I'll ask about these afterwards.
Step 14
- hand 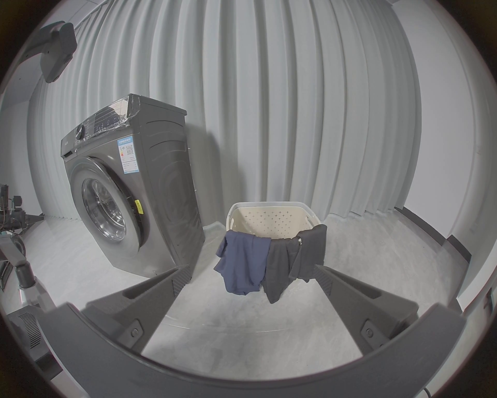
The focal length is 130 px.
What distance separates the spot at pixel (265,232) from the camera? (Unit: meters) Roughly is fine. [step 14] 0.75
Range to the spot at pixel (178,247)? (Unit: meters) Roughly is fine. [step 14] 0.54
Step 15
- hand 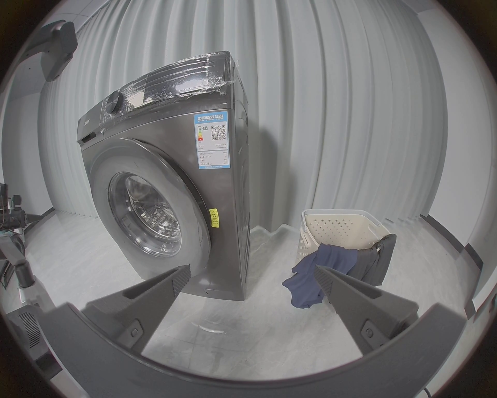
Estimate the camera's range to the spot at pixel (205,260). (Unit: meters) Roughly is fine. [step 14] 0.77
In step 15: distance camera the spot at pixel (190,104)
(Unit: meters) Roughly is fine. 0.21
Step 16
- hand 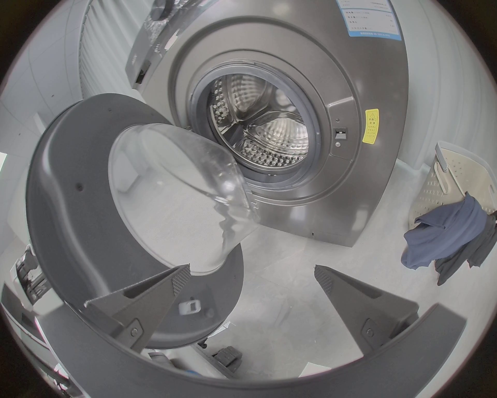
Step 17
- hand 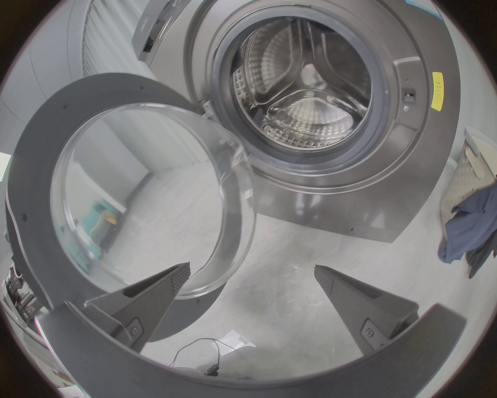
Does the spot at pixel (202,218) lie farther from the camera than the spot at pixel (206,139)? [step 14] yes
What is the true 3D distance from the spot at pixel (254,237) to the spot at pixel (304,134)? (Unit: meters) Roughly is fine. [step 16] 0.52
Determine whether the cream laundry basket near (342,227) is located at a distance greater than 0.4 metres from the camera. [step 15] yes
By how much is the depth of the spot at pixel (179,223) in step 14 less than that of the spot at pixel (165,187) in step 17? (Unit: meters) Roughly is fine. 1.09
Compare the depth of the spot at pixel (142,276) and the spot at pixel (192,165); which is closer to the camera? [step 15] spot at pixel (192,165)
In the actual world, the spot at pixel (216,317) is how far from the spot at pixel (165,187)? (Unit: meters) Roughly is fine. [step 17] 1.71
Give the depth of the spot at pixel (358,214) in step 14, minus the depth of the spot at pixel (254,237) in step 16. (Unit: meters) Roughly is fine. 0.46
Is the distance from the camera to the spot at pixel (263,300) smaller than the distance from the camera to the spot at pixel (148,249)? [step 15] no
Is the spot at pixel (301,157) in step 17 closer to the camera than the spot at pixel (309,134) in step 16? no
